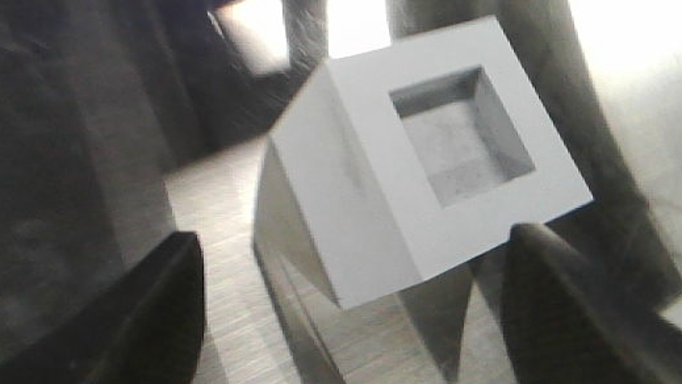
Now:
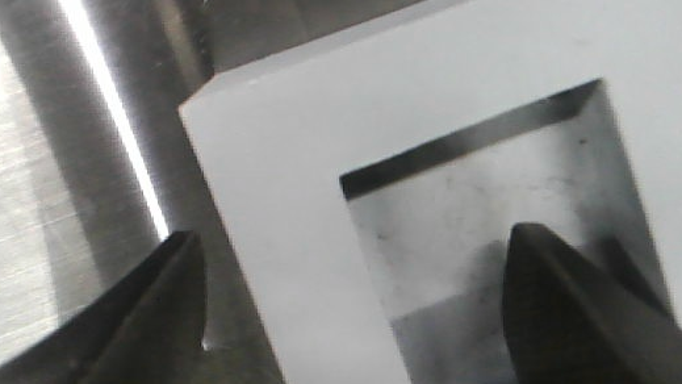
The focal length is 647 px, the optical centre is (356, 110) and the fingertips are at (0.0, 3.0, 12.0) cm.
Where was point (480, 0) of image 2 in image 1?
[427, 34]
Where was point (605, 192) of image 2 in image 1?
[491, 128]
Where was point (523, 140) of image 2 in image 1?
[452, 106]
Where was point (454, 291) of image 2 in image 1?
[438, 171]
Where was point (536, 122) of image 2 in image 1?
[456, 99]
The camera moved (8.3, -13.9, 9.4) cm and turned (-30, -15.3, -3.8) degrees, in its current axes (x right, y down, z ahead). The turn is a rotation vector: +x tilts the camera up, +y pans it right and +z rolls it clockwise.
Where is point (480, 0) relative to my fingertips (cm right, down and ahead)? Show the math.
Match in image 1: (427, 34)
Lens distortion: small
With the camera's turn undone = (427, 34) rotated by (30, 15.3, 3.8) degrees = (679, -385)
Shift in y = -385 - 0 = -385 px
Pixels from centre = -385 - 110 = -495 px
Depth = (focal length * move down - pixels from centre * move ahead) / shift = (647 * (-13.9) - (-495) * 9.4) / (-385) = (-8993.3 - (-4653)) / (-385) = -4340.3 / (-385) = 11.3 cm
Right of the camera = (x - centre x) * depth / focal length = (480 - 356) * 11.3 / 647 = 2.2 cm
Down from the camera = (y - centre y) * depth / focal length = (0 - 110) * 11.3 / 647 = -1.9 cm
Offset = (right, down, depth) - fingertips = (2.2, -1.9, 11.3) - (0.0, 3.0, 12.0) = (2.2, -4.9, -0.7) cm
Between the fingers? no
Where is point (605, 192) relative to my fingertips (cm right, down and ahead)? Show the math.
Match in image 1: (491, 128)
Lens distortion: small
With the camera's turn undone = (491, 128) rotated by (30, 15.3, 3.8) degrees = (737, -242)
Shift in y = -242 - 192 = -434 px
Pixels from centre = -242 - 110 = -352 px
Depth = (focal length * move down - pixels from centre * move ahead) / shift = (647 * (-13.9) - (-352) * 9.4) / (-434) = (-8993.3 - (-3308.8)) / (-434) = -5684.5 / (-434) = 13.1 cm
Right of the camera = (x - centre x) * depth / focal length = (605 - 356) * 13.1 / 647 = 5.0 cm
Down from the camera = (y - centre y) * depth / focal length = (192 - 110) * 13.1 / 647 = 1.7 cm
Offset = (right, down, depth) - fingertips = (5.0, 1.7, 13.1) - (0.0, 3.0, 12.0) = (5.0, -1.3, 1.1) cm
Between the fingers? maybe
